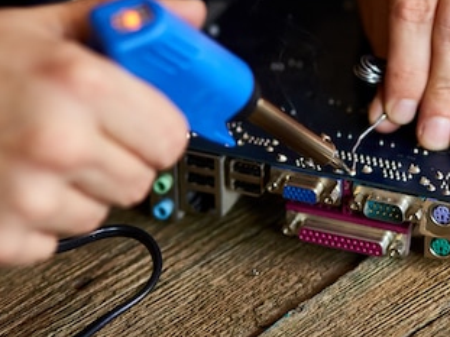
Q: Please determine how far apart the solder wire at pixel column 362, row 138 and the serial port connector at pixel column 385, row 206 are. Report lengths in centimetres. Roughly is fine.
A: Straight line: 4 centimetres.
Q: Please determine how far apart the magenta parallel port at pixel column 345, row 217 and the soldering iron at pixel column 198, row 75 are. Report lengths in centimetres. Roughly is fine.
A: Straight line: 12 centimetres.
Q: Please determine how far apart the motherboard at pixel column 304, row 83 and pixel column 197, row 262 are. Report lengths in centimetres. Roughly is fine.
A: Straight line: 10 centimetres.
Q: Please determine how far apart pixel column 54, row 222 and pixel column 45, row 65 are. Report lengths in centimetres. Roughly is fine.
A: Straight line: 6 centimetres.
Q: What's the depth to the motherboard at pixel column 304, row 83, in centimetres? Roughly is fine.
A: Around 80 centimetres.
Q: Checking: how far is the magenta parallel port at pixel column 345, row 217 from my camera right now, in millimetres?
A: Maybe 761 millimetres.
